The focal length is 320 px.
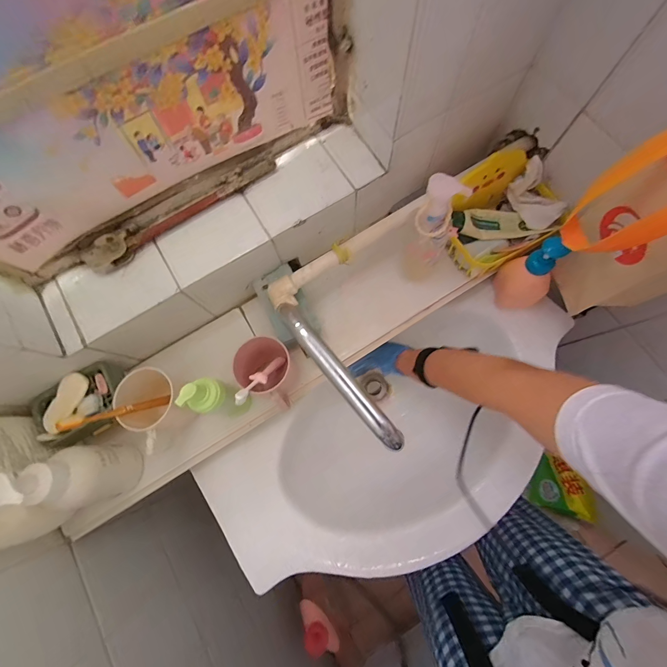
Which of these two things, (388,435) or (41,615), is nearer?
(388,435)

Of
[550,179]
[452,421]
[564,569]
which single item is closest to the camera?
[564,569]

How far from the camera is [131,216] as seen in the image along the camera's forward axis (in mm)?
452

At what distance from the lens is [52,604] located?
445 millimetres

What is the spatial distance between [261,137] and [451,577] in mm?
851

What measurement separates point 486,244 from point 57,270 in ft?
2.212

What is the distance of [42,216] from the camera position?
388mm

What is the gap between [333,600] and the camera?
41.41 inches

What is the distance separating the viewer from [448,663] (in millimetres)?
485

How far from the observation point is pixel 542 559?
518 millimetres

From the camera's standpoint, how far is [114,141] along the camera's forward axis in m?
0.370

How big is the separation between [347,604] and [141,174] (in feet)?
4.310

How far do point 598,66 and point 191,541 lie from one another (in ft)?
3.627

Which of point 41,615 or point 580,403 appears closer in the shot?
point 580,403

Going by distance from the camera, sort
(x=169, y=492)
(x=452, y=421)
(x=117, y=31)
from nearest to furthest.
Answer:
(x=117, y=31) < (x=452, y=421) < (x=169, y=492)

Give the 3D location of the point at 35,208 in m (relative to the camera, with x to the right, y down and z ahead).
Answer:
(-0.353, -0.148, 0.375)

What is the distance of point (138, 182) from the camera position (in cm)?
42.5

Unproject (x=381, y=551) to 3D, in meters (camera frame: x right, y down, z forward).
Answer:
(0.074, 0.340, 0.494)

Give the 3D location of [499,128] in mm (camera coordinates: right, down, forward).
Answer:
(293, -362, 559)

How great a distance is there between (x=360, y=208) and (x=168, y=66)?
1.007 ft

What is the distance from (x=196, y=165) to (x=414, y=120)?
32.6 cm

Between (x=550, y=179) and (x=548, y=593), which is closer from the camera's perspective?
(x=548, y=593)

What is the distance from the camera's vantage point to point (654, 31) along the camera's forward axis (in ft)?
1.142
